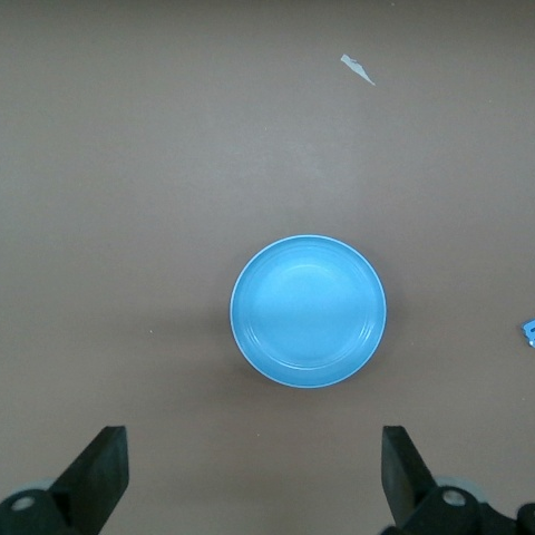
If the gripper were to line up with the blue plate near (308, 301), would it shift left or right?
right
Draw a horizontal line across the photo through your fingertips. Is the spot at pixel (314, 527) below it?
yes
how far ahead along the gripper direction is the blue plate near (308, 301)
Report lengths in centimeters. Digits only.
40.3
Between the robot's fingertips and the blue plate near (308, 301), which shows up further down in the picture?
the robot's fingertips
